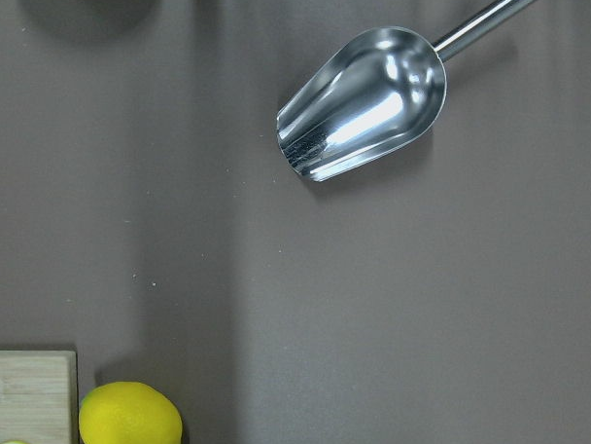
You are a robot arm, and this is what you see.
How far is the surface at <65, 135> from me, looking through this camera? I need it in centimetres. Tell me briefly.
About 41.0 cm.
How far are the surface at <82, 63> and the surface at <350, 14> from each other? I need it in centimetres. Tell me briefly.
About 24.9 cm.
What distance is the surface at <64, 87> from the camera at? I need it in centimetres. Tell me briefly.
Somewhere near 41.0 cm.
